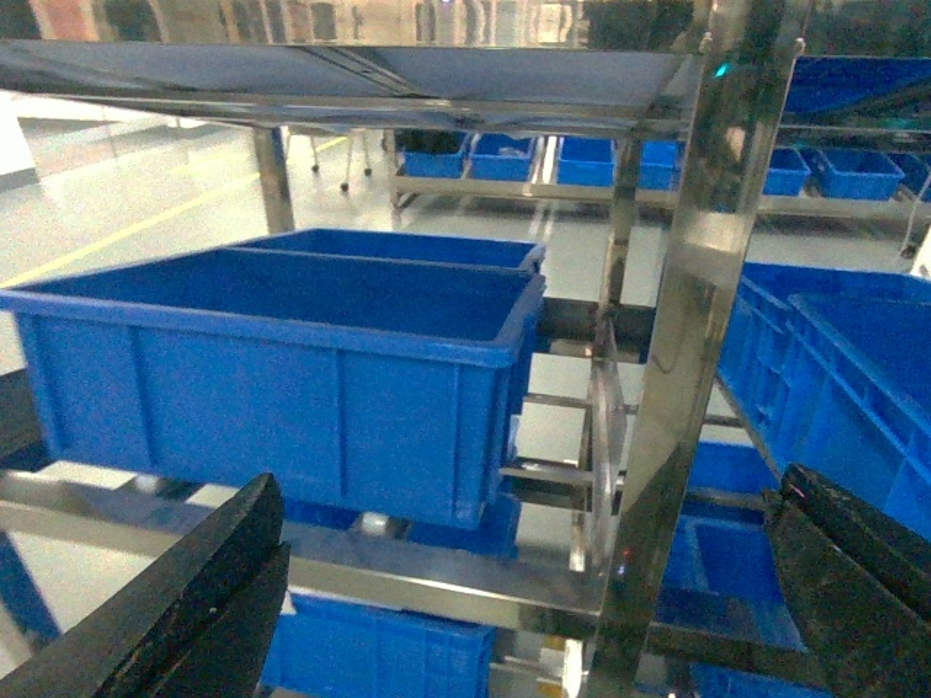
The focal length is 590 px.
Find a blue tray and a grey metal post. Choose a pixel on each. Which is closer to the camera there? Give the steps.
Blue tray: pixel (354, 377), depth ≈ 47.7 cm
Grey metal post: pixel (751, 44), depth ≈ 24.5 cm
Compare the depths: 24.5 < 47.7
Answer: grey metal post
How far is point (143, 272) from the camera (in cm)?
69.1
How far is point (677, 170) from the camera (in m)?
0.307
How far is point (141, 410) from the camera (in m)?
0.529
